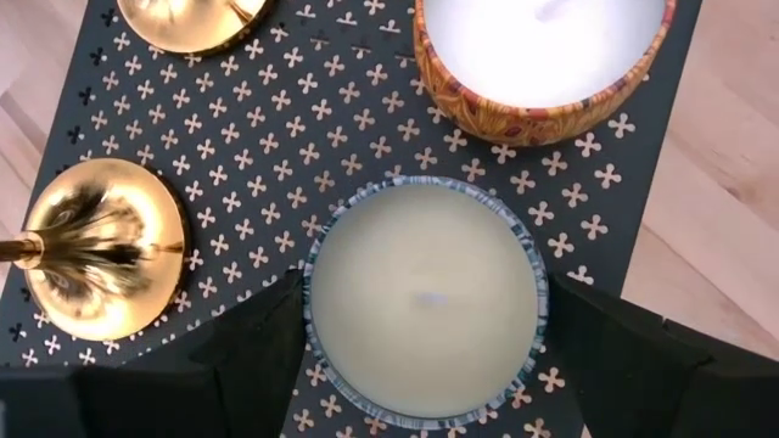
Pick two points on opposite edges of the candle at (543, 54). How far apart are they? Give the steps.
Physical span ≈ 4.6 cm
Edges: (438, 54), (643, 54)
Span in the image = 643 - 438 = 205 px
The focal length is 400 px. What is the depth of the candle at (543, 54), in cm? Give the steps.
Distance = focal length × physical span / span in the image = 400 × 4.6 / 205 = 9.0 cm
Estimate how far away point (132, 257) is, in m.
0.135
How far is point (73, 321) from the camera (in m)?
0.142
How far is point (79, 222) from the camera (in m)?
0.132
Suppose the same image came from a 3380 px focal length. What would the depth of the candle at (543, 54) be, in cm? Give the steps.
Distance = focal length × physical span / span in the image = 3380 × 4.6 / 205 = 75.8 cm
